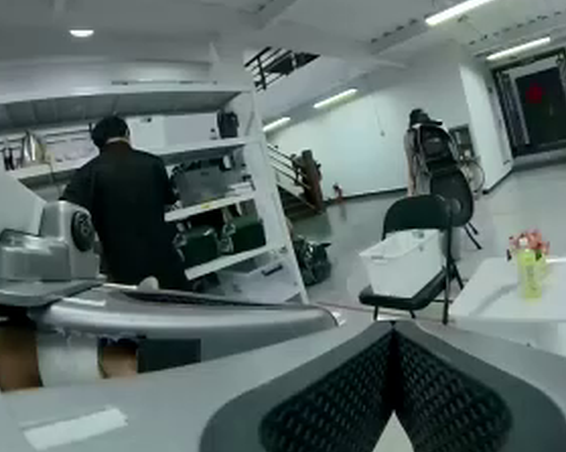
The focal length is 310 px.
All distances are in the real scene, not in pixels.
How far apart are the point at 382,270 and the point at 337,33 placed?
362.8 centimetres

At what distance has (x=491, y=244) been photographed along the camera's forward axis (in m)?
2.379

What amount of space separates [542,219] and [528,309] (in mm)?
2410

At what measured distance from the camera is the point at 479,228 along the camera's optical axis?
9.573 feet

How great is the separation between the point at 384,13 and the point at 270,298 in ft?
11.492

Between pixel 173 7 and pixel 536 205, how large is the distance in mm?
4502

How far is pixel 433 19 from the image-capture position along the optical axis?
2.526 m

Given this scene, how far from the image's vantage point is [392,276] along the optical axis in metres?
1.271

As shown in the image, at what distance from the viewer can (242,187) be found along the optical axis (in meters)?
2.334

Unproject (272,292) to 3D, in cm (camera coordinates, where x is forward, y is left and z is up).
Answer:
(243.5, 8.5, -50.6)

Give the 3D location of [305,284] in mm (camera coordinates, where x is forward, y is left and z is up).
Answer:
(3073, -204, -574)

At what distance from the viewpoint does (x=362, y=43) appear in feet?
12.834

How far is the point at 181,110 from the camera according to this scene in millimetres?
2619

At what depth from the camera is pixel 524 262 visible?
0.802 metres

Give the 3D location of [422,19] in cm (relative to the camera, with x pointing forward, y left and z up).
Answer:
(325.4, -172.9, 281.3)

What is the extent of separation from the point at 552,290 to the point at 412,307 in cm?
57.5

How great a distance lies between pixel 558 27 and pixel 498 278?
17.465ft

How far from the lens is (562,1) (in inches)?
96.66
